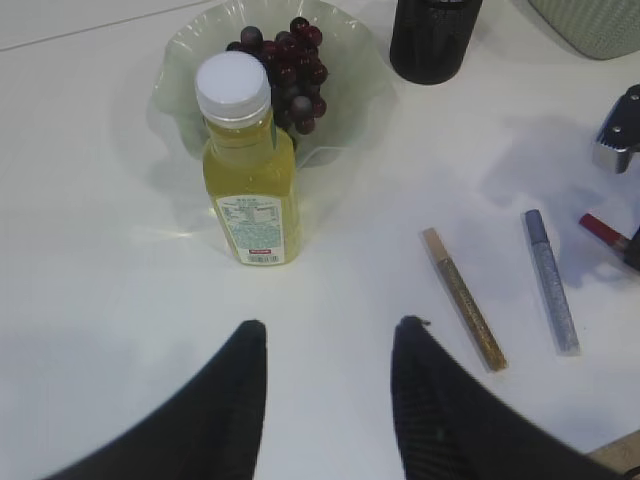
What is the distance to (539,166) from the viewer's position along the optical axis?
48.1 centimetres

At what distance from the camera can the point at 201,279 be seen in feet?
1.407

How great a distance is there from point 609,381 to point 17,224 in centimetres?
52.3

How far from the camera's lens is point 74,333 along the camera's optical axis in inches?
16.07

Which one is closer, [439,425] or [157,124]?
[439,425]

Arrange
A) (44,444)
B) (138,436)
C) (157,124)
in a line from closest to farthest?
(138,436)
(44,444)
(157,124)

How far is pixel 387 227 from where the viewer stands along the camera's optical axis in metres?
0.452

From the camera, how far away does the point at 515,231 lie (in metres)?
0.449

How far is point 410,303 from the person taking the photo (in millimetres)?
419

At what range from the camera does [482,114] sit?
51.1 cm

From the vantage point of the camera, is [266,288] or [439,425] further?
[266,288]

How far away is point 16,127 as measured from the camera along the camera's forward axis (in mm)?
503

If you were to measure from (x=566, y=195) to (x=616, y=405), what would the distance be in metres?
0.186

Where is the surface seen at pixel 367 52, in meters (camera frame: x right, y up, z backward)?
(0.047, 0.169, -0.488)

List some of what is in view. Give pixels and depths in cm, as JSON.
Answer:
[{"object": "bottle", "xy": [249, 165], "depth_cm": 30.9}]

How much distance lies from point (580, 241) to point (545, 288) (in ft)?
0.200

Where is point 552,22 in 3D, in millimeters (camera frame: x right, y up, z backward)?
(261, 226, -559)

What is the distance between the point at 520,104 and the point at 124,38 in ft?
1.441
